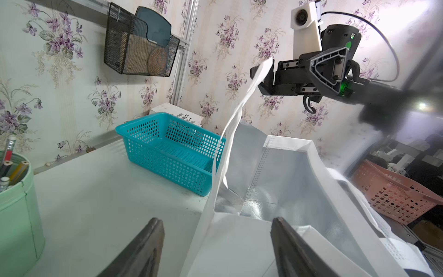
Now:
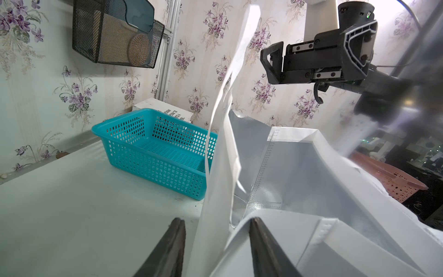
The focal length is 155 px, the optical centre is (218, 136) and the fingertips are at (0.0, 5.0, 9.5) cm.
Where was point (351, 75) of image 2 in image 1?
[324, 92]
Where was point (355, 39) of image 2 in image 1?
[325, 62]
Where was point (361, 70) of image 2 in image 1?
[332, 88]
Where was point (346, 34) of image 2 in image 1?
[312, 60]
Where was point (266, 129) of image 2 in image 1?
[262, 137]
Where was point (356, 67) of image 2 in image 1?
[326, 86]
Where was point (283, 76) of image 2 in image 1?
[274, 89]
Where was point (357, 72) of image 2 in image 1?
[328, 90]
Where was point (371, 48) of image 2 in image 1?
[342, 69]
